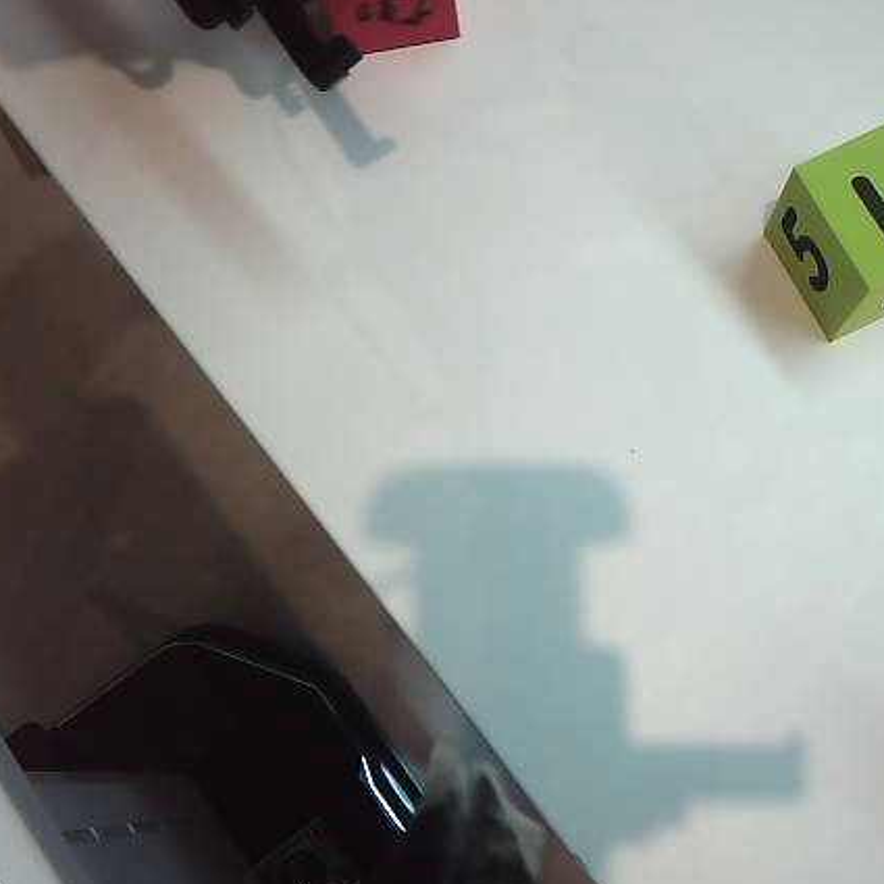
For this frame, decide whether the end effector is aligned with the green block located at column 872, row 223 to within 50 mm. Reply YES or NO.
Answer:
NO.
find the forward offset of the green block located at column 872, row 223 from the fingertips along the gripper's pointing direction
Give it in mm. Leave out the unit.
Answer:
247
